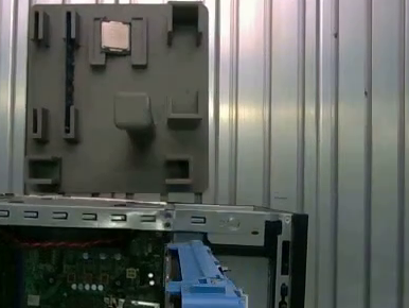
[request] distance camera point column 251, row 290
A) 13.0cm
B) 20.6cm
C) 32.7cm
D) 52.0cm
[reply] C
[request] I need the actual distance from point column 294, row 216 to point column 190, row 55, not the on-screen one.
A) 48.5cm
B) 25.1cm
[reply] B
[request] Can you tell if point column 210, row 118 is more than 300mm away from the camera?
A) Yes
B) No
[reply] A
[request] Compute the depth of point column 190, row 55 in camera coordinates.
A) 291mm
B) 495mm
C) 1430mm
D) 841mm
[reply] B
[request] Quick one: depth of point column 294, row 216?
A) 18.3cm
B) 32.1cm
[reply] B
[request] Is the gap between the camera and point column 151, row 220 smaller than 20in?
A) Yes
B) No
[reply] A
